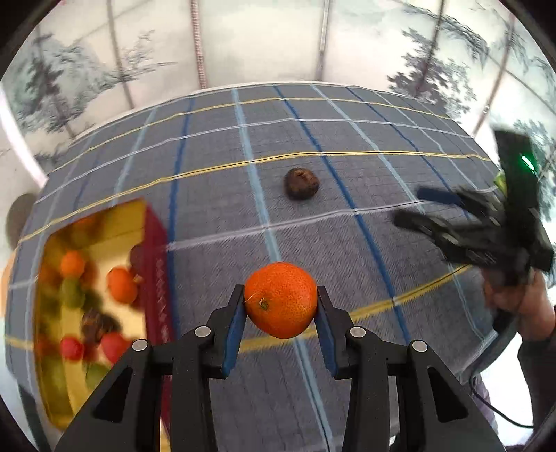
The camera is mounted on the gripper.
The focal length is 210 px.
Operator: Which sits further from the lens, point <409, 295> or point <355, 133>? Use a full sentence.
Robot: Of point <355, 133> and point <409, 295>, the one with the larger depth is point <355, 133>.
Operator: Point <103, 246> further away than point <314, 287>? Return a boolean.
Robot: true
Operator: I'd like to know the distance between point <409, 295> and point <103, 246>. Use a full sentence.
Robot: The real-world distance between point <409, 295> and point <103, 246> is approximately 35.1 centimetres.
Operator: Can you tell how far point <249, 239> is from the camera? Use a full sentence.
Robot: Measured from the camera, point <249, 239> is 21.0 centimetres away.
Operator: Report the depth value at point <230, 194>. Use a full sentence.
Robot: Point <230, 194> sits 24.2 centimetres from the camera.
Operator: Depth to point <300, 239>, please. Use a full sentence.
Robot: Judging by eye, point <300, 239> is 21.2 centimetres from the camera.
